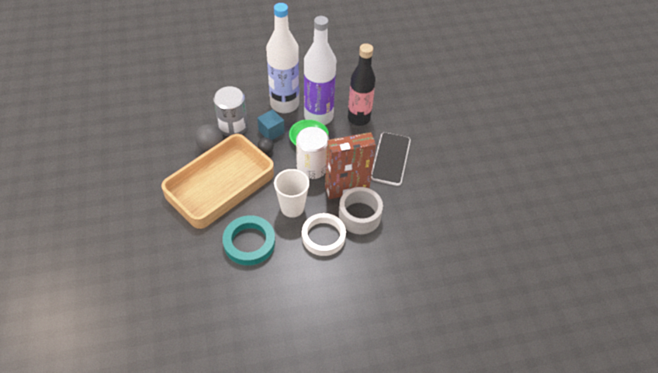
the depth at the box at pixel column 349, row 163? No need to be exact.
Answer: Estimated at 1.3 m.
Compute the depth of the ball at pixel column 265, row 145 in camera coordinates. No need to be exact.
Answer: I'd estimate 1.4 m.
At what distance from the camera does the cup at pixel column 292, row 187 appear? No need to be exact.
Answer: The cup at pixel column 292, row 187 sits about 1.4 m away.
Estimate the camera's range to point column 507, row 145. No need to be exact.
Answer: Somewhere near 1.5 m.
Using depth, how far is the ball at pixel column 265, row 145 from point column 452, row 238? No need to be exact.
Answer: Estimated: 0.5 m.
Point column 299, row 55 is how far from the camera? No need to be exact.
Answer: Around 1.7 m.
